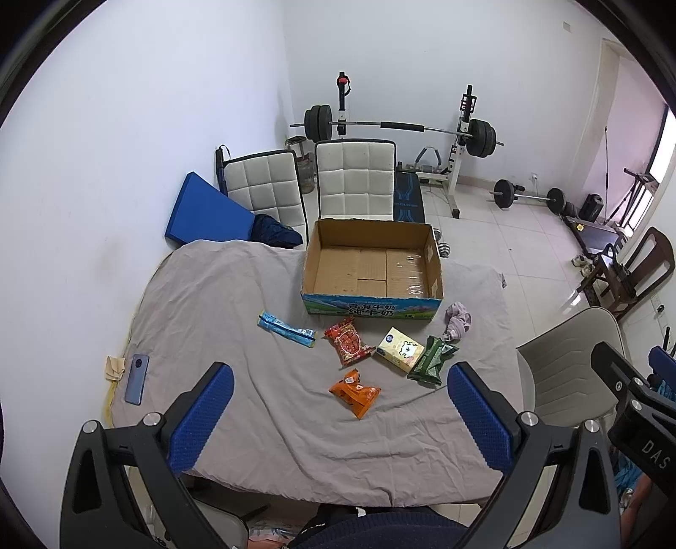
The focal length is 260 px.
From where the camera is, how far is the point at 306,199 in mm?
2173

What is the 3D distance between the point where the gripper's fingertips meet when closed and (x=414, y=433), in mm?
477

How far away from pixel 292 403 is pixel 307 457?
0.130 metres

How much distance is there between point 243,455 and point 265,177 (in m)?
1.142

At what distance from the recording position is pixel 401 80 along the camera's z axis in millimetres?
1573

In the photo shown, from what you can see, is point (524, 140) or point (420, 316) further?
point (524, 140)

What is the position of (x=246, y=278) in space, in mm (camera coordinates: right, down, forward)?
(-281, -25, 746)

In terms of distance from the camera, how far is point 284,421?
0.508 m

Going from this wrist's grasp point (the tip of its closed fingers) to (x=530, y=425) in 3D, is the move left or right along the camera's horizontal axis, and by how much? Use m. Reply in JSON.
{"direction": "right", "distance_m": 0.065}

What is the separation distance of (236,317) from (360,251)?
1.350 feet

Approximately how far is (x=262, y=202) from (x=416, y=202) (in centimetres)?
114.8

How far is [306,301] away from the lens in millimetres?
613

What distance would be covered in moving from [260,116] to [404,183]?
121.2cm

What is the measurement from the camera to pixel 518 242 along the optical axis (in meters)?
1.796

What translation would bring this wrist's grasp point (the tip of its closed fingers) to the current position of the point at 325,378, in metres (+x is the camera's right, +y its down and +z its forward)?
(-0.032, 0.175, 0.438)

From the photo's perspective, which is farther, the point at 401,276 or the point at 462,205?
the point at 462,205

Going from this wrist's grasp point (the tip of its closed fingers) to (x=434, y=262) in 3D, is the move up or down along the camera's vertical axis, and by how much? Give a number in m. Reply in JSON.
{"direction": "up", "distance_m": 0.099}

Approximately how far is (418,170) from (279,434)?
2327 millimetres

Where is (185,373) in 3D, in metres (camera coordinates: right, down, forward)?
(-0.409, 0.228, 0.570)

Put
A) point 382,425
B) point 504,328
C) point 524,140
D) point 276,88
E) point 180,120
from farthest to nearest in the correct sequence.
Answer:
point 524,140
point 276,88
point 180,120
point 504,328
point 382,425

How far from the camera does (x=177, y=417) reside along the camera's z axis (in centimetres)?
7.2

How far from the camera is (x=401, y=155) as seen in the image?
2.094m

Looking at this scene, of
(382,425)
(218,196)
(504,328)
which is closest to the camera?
(382,425)

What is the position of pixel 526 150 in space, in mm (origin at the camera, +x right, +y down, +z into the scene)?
(1833, -1341, 1792)

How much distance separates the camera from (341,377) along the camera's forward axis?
22.40 inches

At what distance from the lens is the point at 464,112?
1.492 meters

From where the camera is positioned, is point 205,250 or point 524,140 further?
point 524,140
